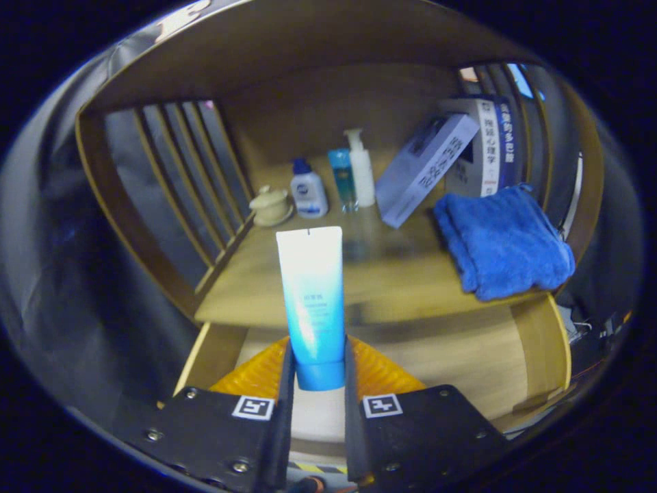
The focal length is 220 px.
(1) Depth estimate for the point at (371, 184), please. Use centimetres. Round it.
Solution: about 43 centimetres
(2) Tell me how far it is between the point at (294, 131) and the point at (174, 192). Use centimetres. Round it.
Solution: about 29 centimetres
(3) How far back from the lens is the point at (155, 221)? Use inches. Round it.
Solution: about 19 inches
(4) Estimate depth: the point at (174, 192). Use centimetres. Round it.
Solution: about 26 centimetres
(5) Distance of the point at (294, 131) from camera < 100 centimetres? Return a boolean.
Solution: true
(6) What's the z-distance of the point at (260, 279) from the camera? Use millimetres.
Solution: about 314 millimetres
